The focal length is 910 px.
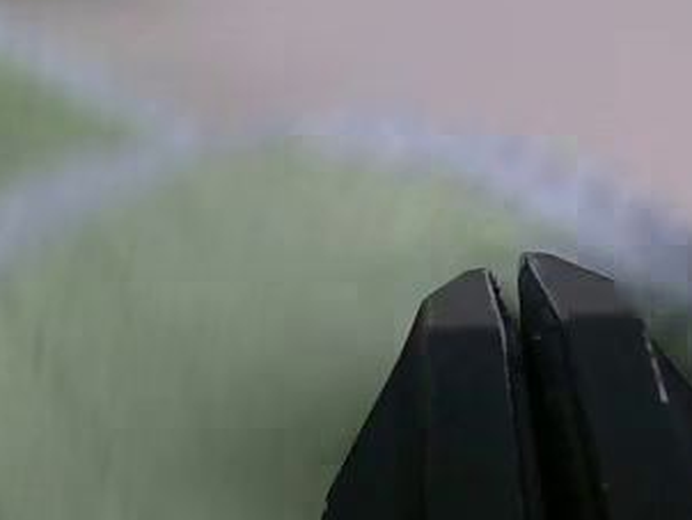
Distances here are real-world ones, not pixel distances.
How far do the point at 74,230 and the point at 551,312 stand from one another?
0.08 metres

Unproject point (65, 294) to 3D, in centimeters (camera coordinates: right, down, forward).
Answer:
(-3.7, 0.4, 12.2)

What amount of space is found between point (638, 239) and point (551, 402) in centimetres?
4.4

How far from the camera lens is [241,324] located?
4.50 inches

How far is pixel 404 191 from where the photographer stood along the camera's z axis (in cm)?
12.8

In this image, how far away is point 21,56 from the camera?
0.20 m

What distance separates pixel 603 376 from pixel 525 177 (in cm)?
6.3

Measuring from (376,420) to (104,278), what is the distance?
6.2cm

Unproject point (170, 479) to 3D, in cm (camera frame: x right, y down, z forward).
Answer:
(-1.9, 2.4, 10.0)

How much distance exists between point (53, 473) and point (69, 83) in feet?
0.32

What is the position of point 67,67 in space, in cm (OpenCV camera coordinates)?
(-5.9, -4.1, 19.7)

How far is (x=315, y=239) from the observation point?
0.406 ft

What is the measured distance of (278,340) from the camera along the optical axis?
11.1 cm

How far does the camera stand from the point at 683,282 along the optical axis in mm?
96

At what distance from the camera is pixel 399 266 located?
0.382ft

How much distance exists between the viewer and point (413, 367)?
0.08m

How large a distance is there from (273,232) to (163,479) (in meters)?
0.04

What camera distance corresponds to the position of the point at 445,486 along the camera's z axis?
6.3cm
